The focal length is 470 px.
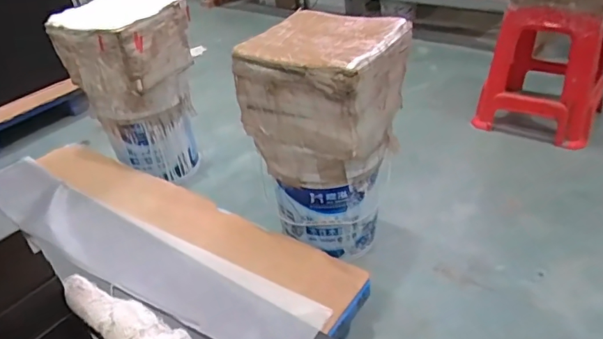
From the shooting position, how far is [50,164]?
156.5cm

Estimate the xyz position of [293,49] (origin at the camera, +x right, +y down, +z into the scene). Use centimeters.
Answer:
(-1.8, -25.9, 100.8)

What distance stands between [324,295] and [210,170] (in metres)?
0.913

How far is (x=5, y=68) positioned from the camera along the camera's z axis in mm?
1992

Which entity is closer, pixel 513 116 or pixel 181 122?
pixel 181 122

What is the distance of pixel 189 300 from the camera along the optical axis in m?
0.992

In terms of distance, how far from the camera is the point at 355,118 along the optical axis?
97.3 centimetres

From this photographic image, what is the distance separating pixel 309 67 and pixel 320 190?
334mm

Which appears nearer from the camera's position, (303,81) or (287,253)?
(303,81)

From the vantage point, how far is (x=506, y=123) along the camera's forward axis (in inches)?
88.03

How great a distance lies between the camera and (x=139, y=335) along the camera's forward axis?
1.010 feet

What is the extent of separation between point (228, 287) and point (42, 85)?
1.647 meters

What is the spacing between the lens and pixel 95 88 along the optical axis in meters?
1.476

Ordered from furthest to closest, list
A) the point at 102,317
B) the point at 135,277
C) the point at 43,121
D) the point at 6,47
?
the point at 43,121
the point at 6,47
the point at 135,277
the point at 102,317

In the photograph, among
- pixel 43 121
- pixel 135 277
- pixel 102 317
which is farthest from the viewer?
pixel 43 121

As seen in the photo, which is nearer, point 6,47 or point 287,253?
point 287,253

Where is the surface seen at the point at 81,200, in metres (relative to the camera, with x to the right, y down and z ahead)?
(-0.647, 0.092, 1.366)

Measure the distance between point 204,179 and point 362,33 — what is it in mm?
940

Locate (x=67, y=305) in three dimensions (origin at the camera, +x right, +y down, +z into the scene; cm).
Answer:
(-16.1, 9.4, 32.1)

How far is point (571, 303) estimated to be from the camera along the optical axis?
117.5cm

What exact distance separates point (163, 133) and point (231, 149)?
37.1cm

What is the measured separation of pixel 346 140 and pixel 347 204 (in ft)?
0.781

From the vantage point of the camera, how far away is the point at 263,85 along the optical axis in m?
1.039
